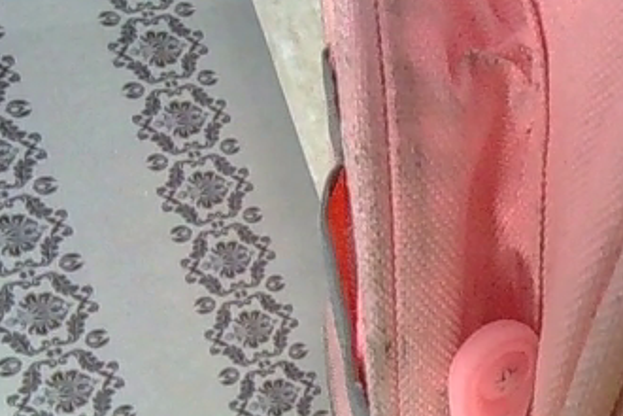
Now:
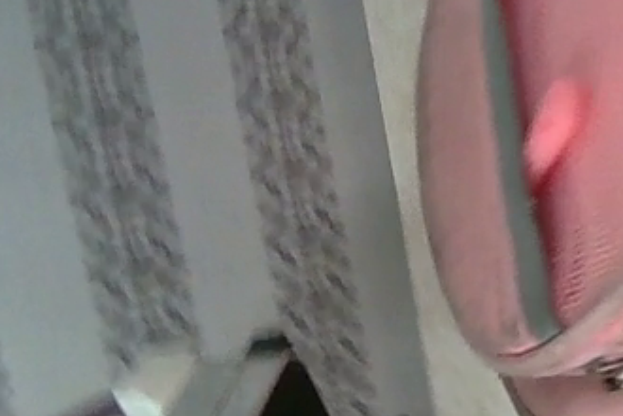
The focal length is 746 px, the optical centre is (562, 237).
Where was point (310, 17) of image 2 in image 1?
[251, 167]
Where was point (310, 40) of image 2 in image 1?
[254, 191]
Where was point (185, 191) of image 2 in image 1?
[139, 374]
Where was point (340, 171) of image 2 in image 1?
[305, 320]
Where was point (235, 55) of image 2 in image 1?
[175, 221]
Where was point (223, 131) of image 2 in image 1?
[173, 302]
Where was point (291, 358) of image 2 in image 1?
moved
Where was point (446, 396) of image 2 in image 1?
out of view
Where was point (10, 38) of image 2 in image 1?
out of view
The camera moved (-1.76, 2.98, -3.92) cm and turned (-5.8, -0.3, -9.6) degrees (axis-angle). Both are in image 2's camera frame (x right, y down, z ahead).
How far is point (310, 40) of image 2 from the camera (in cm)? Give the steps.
In image 1: (254, 191)
Lens distortion: small
Corrected for the turn = (254, 191) rotated by (5.8, 0.3, 9.6) degrees = (272, 64)
Parallax in x = 272 − 310 = -38 px
Pixels from centre = 272 − 562 = -290 px
Depth = (focal length × move right − pixels from centre × move ahead) ÷ parallax = (746 × (-1.76) − (-290) × (-3.92)) ÷ (-38) = (-1312.96 − 1136.8) ÷ (-38) = -2449.76 ÷ (-38) = 64.5 cm
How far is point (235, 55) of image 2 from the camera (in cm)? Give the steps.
In image 1: (175, 221)
Lens distortion: small
Corrected for the turn = (175, 221) rotated by (5.8, 0.3, 9.6) degrees = (190, 81)
Parallax in x = 190 − 235 = -45 px
Pixels from centre = 190 − 562 = -372 px
Depth = (focal length × move right − pixels from centre × move ahead) ÷ parallax = (746 × (-1.76) − (-372) × (-3.92)) ÷ (-45) = (-1312.96 − 1458.24) ÷ (-45) = -2771.2 ÷ (-45) = 61.6 cm
